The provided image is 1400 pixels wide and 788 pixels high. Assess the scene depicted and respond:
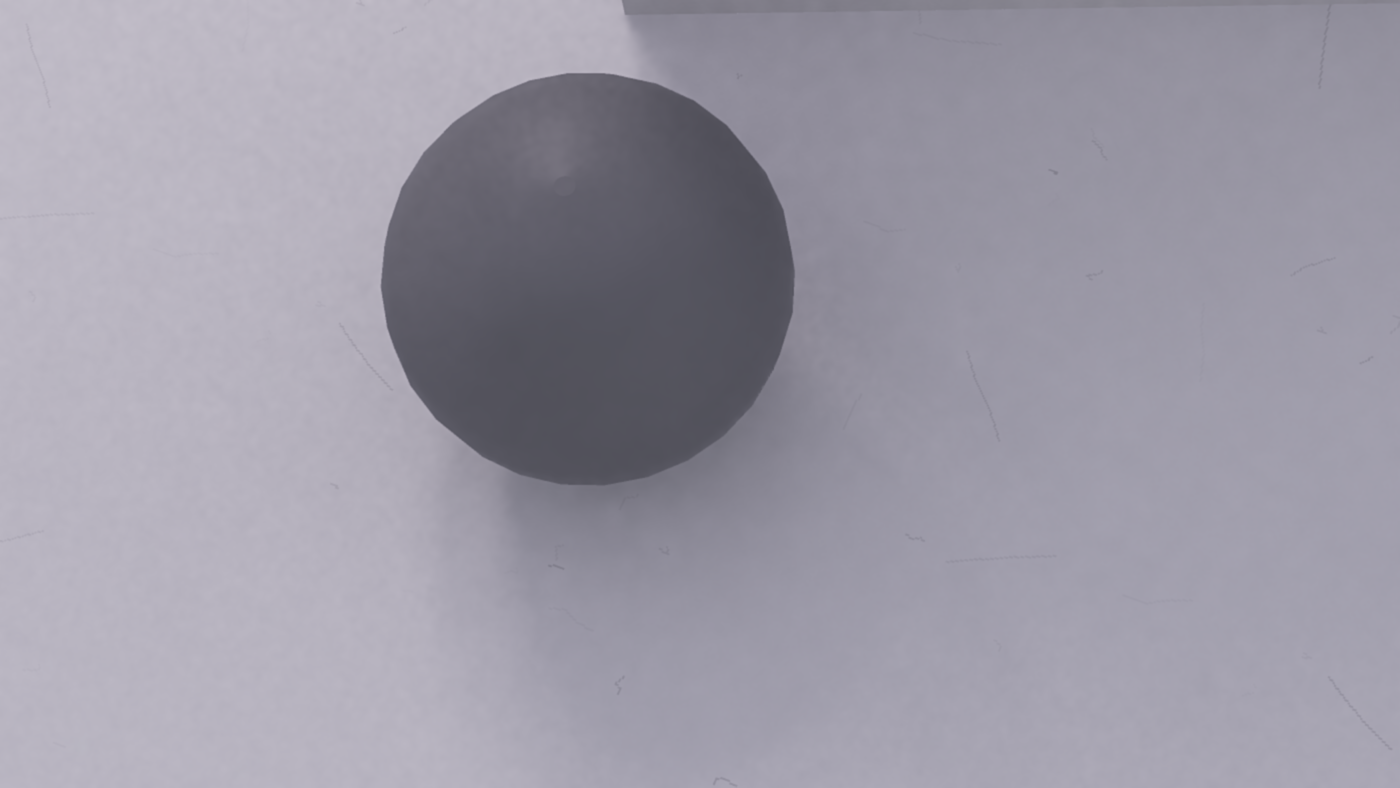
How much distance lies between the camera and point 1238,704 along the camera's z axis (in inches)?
28.13

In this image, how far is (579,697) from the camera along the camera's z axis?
72.4cm

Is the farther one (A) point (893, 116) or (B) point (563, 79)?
(A) point (893, 116)

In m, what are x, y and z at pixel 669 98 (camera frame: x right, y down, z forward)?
(-0.004, -0.040, 0.709)

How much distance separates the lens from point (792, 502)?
733mm

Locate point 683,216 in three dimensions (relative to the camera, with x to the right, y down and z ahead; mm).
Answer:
(-2, -24, 695)

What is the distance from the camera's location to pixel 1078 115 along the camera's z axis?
2.474 ft

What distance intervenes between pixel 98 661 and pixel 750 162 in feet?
0.38

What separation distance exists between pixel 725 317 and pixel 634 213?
1.9cm

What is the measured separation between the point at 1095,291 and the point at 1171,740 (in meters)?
0.07

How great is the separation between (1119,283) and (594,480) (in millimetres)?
84

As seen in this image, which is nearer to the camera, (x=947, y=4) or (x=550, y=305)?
(x=550, y=305)

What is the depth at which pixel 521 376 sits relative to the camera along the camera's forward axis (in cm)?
69.5

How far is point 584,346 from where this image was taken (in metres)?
0.69

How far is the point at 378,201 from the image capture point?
0.76 m

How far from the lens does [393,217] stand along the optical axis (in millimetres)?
712
